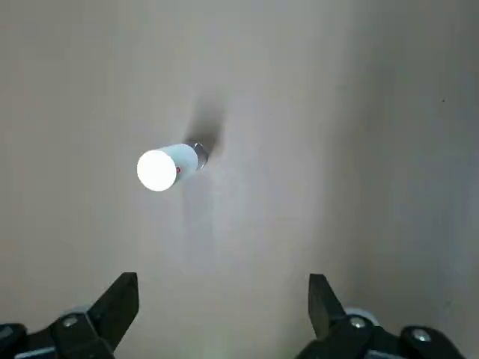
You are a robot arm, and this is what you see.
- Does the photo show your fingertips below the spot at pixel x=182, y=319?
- no
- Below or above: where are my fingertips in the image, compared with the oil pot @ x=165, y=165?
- below
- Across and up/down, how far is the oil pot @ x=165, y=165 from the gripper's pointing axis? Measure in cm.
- left: 10.2 cm / up: 4.3 cm
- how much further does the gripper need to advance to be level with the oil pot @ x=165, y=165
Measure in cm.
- about 26.1 cm
